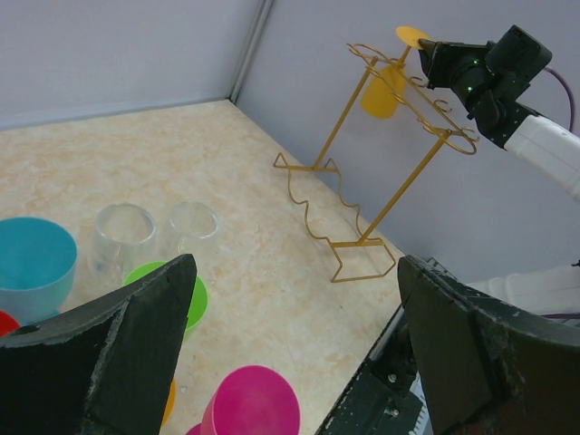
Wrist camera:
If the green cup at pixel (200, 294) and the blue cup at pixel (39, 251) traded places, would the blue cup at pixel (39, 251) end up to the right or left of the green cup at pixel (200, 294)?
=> right
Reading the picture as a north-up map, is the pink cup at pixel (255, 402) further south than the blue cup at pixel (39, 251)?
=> yes
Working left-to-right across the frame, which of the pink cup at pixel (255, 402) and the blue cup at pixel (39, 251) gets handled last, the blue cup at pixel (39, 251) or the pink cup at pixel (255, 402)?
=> the pink cup
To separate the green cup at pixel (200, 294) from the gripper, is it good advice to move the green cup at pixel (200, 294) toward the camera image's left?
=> yes
